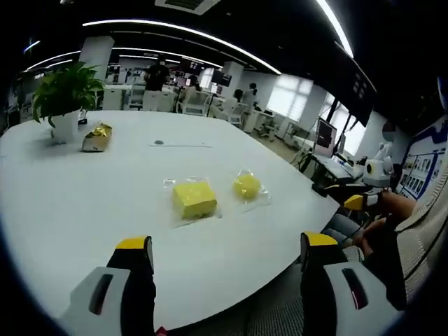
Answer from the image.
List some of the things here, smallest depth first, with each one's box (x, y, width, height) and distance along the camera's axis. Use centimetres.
yellow square block: [173, 181, 44, 38]; 30.9 cm
yellow ball: [233, 174, 27, 26]; 42.7 cm
computer monitor: [314, 118, 23, 40]; 84.2 cm
white office chair: [129, 85, 16, 26]; 235.6 cm
white office chair: [178, 92, 33, 24]; 281.0 cm
computer monitor: [179, 59, 23, 17]; 282.4 cm
white office chair: [216, 103, 32, 25]; 320.2 cm
computer monitor: [211, 70, 21, 17]; 335.8 cm
white office chair: [260, 114, 25, 28]; 456.1 cm

